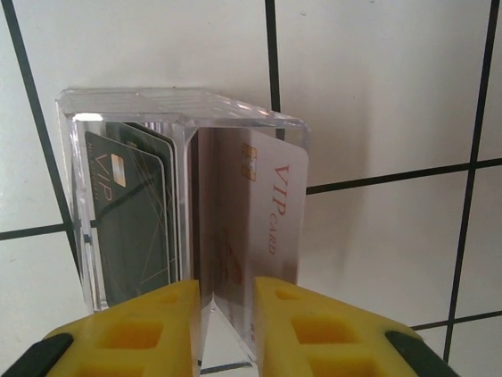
end effector line-up move for the pale VIP card at pixel (268, 207): right: 1.3 centimetres and up: 1.2 centimetres
forward distance from the fingertips along the tool axis to the pale VIP card at pixel (268, 207): 2.4 centimetres
